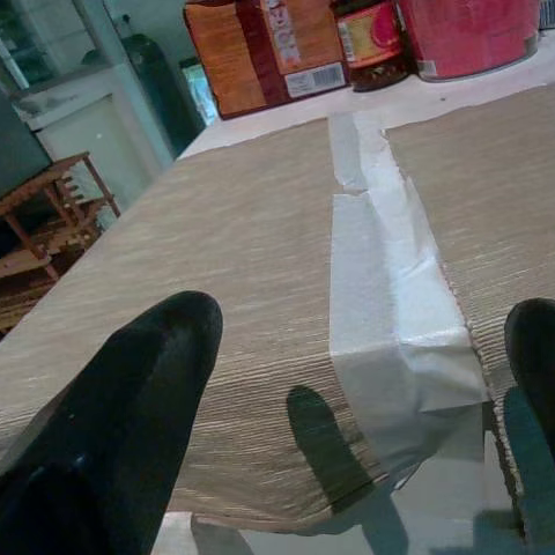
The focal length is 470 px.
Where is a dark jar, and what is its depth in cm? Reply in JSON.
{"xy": [369, 34], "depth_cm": 43.7}
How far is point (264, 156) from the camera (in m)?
0.37
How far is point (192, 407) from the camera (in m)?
0.09
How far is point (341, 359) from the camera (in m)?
0.15
